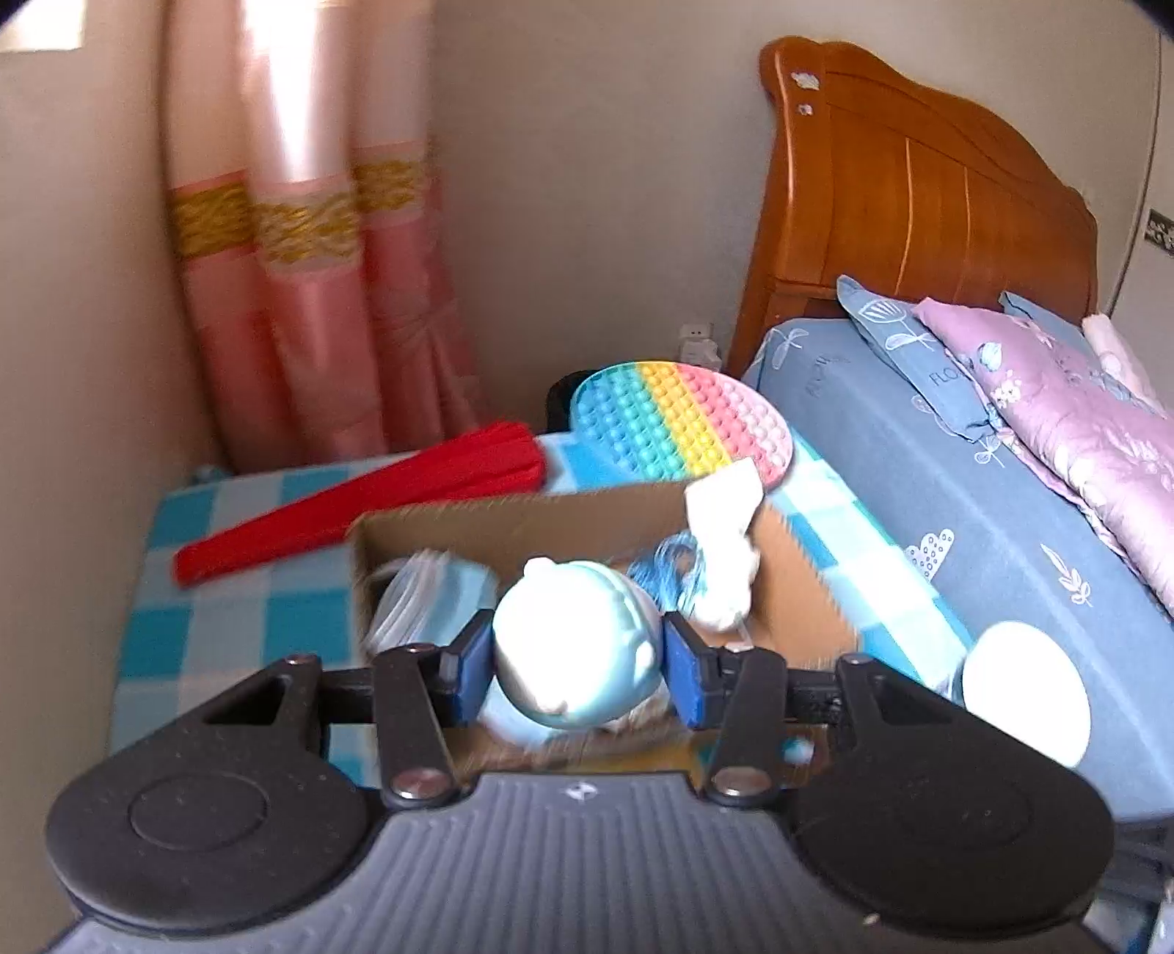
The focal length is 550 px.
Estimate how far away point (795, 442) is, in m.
0.48
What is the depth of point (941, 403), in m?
0.79
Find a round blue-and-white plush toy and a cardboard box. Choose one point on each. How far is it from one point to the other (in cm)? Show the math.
Round blue-and-white plush toy: pixel (577, 630), depth: about 13.4 cm
Cardboard box: pixel (797, 621), depth: about 28.1 cm
Gap across the image: about 12.6 cm
Depth gap = 28.1 - 13.4 = 14.7 cm
Total distance = sqrt(gap across the image^2 + depth gap^2) = sqrt(12.6^2 + 14.7^2) = 19.4 cm
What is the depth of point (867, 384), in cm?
84.7
